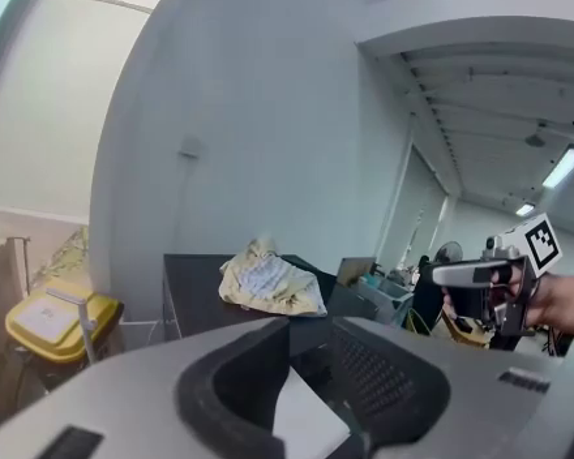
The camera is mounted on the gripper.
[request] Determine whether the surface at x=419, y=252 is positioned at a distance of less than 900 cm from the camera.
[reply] yes
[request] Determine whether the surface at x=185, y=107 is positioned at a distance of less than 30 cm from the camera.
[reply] no
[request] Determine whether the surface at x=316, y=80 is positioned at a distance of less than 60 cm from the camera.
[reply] no
